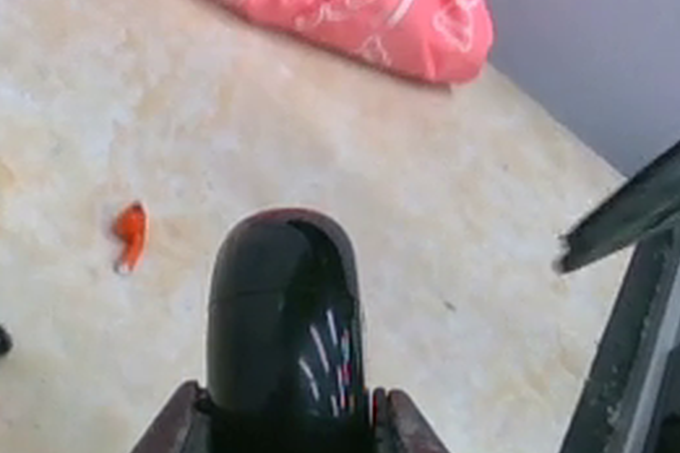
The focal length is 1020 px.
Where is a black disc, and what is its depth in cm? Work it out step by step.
Location: (287, 339)
Endpoints: (208, 392), (363, 376)
Size in the image = sqrt((363 - 208)^2 + (392 - 376)^2) = 156 px
Actual size: about 2.0 cm
Depth = focal length * actual size / size in the image = 1020 * 2.0 / 156 = 13.1 cm
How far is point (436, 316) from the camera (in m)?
0.523
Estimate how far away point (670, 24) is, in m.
0.741
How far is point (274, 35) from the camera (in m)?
0.615
